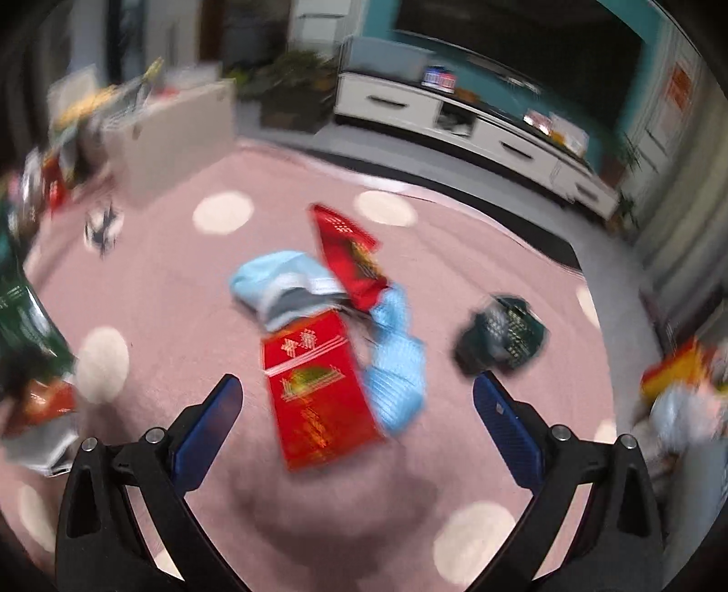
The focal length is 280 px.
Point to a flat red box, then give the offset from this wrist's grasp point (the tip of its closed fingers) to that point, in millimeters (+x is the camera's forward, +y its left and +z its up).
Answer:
(319,387), offset (15, 23, -12)

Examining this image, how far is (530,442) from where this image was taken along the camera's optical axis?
0.203ft

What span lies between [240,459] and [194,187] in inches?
12.29

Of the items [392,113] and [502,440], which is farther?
[392,113]

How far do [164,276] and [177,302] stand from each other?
1.45 inches

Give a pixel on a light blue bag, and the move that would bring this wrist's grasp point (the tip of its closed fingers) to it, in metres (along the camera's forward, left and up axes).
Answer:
[278,287], offset (0.040, 0.052, 0.042)

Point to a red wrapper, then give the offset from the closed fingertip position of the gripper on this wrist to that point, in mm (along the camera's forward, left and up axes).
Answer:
[351, 250], offset (65, 8, 68)

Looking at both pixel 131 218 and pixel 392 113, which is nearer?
pixel 131 218

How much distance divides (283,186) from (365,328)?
8.15 inches

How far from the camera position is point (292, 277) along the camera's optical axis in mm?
173

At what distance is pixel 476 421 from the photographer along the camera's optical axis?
18.3 cm

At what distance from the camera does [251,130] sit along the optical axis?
1.380 meters

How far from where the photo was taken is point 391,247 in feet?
0.908

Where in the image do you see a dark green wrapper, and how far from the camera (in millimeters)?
(505, 337), 178 millimeters

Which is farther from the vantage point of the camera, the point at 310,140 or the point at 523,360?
the point at 310,140

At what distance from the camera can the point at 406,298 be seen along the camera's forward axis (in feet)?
0.791

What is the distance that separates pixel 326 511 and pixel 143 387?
0.153 meters

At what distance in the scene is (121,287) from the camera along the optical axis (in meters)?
0.193

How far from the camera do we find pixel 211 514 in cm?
11.5

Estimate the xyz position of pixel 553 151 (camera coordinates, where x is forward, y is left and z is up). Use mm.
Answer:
(1228, -1167, 875)

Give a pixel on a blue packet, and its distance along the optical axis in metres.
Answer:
[396, 360], 0.169 metres

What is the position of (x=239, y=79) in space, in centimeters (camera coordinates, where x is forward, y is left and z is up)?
(205.8, 125.6, 224.0)
